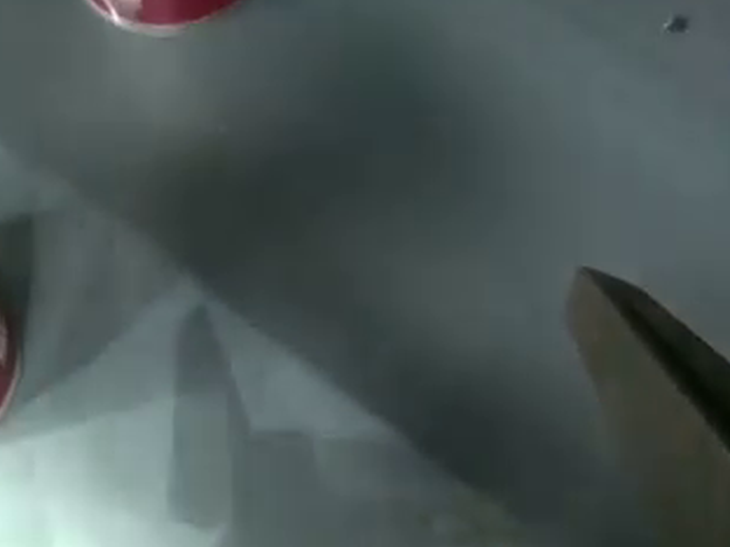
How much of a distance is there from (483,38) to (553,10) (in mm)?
26

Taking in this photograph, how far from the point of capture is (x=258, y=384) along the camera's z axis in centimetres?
25.3

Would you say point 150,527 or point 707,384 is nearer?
point 707,384

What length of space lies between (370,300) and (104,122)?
112 millimetres

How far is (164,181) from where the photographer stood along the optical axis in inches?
10.17

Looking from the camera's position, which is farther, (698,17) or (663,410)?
(698,17)

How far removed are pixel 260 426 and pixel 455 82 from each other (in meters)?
0.14

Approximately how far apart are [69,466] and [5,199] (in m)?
0.10

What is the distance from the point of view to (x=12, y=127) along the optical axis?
25.6 centimetres

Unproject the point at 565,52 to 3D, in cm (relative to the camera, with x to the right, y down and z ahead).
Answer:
(6.6, -7.5, 27.9)

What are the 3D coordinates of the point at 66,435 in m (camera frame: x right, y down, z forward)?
(-0.099, 0.054, 0.239)

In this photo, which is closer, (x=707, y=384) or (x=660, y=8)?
(x=707, y=384)

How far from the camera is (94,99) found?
0.26 meters

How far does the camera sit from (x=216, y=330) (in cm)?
25.5

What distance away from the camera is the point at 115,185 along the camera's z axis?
10.19 inches

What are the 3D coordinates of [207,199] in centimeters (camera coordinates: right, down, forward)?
(-5.4, -2.5, 25.8)

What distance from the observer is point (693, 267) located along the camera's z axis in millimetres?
258

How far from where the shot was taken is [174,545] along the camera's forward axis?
234 millimetres

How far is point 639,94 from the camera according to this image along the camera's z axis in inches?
10.87

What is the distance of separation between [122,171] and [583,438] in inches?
6.85

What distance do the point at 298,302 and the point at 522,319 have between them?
71mm
